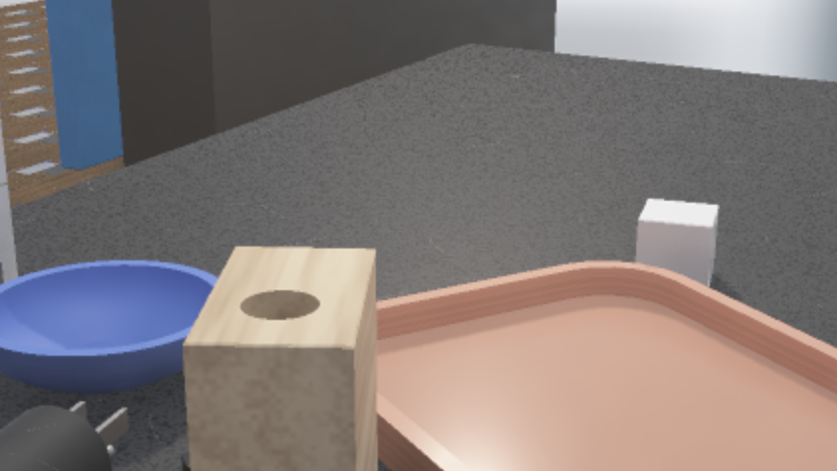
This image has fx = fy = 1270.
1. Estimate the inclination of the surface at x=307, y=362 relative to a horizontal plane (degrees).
90 deg
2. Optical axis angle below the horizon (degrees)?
19 deg
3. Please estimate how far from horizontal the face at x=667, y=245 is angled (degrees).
90 deg
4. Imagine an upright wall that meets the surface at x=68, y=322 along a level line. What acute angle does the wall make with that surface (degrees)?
54 deg
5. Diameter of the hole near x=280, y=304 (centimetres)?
1.8 centimetres
